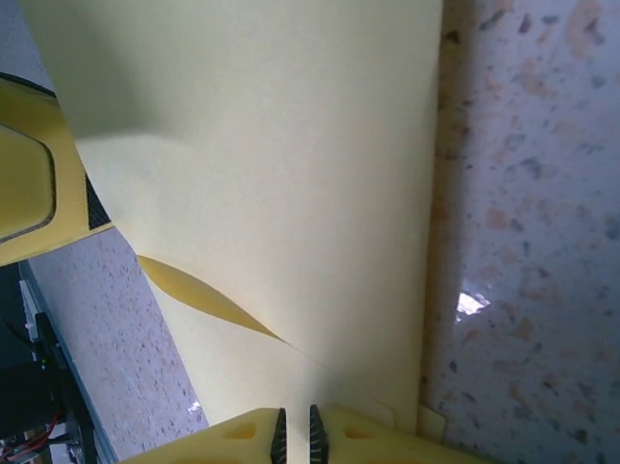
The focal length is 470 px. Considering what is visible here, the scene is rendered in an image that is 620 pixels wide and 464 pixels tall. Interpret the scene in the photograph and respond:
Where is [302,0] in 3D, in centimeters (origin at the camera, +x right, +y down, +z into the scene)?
(-0.1, -3.6, 7.5)

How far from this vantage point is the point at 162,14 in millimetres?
101

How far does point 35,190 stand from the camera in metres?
0.085

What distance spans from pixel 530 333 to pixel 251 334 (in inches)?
2.69

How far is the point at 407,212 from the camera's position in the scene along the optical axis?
0.232 ft

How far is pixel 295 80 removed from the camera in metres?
0.081

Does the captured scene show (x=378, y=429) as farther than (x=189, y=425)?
No

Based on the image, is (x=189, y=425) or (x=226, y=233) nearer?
(x=226, y=233)

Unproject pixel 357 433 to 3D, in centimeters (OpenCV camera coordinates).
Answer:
(0.8, 3.4, 7.7)

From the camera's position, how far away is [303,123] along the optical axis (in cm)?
8.2

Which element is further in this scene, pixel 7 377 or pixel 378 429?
pixel 7 377

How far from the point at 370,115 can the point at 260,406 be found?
8.1 cm

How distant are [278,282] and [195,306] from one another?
1.67 inches

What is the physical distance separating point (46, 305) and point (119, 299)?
1.083 ft

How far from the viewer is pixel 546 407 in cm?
6.1

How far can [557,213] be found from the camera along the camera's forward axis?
56mm

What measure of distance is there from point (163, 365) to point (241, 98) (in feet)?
0.446

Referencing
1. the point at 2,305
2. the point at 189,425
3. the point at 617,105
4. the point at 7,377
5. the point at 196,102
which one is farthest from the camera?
the point at 2,305

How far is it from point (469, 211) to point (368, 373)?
35 mm

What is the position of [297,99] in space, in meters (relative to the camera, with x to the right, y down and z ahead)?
(-0.002, -0.023, 0.081)

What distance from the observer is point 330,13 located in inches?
2.84

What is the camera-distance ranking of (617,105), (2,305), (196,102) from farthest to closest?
(2,305) > (196,102) > (617,105)

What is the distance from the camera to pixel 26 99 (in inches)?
5.14
